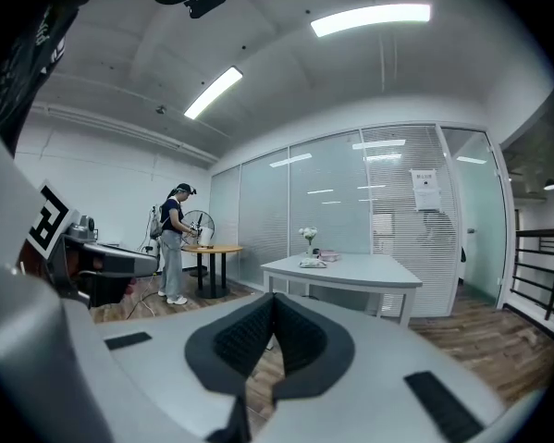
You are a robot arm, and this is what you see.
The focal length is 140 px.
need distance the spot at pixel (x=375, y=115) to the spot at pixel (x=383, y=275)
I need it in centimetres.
Around 210.8 centimetres, point to point.
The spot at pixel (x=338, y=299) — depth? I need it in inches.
It's about 61.8 inches away.
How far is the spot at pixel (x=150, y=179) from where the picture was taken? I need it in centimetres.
Approximately 236.6 centimetres.
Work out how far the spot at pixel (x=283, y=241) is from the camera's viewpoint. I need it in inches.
82.9 inches.
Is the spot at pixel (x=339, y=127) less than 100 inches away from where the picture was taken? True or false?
True
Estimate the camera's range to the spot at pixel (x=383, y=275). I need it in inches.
Approximately 27.2 inches.
